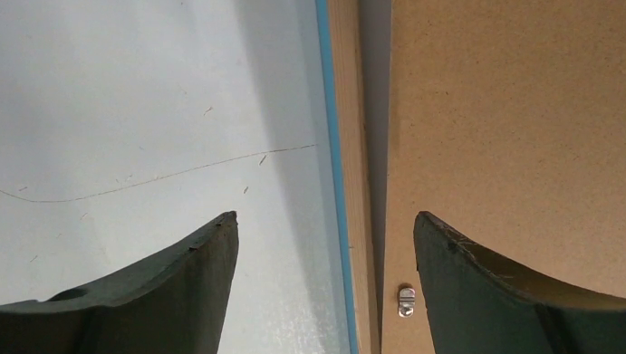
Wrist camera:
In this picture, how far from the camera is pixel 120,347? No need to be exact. 0.07 meters
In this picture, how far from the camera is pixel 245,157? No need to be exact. 0.21 meters
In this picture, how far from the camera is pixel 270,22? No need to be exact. 0.18 meters
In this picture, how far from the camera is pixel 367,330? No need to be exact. 0.26 meters
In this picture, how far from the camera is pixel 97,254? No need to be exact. 0.21 meters
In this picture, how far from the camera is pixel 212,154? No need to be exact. 0.20 meters
